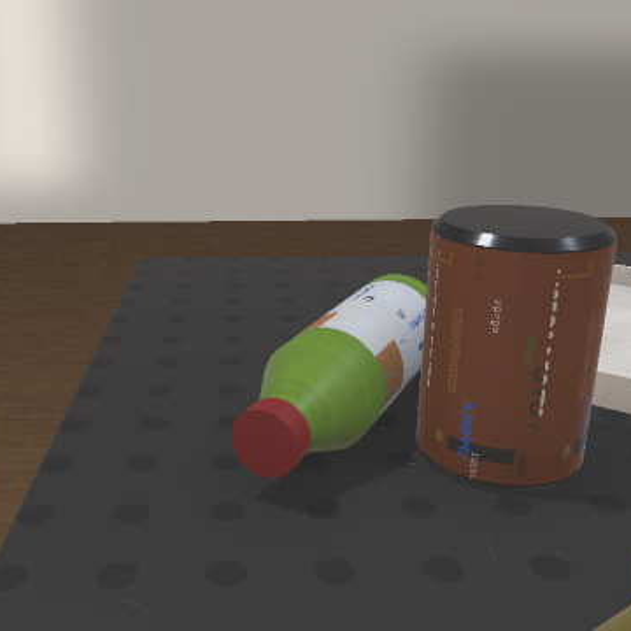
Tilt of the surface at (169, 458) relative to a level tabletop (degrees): 0
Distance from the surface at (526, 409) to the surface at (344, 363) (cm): 7.7
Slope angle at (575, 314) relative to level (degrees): 90
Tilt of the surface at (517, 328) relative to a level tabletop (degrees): 90
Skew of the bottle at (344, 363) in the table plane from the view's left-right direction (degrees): 66
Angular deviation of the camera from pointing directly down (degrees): 71
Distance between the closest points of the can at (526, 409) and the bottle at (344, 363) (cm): 1.1
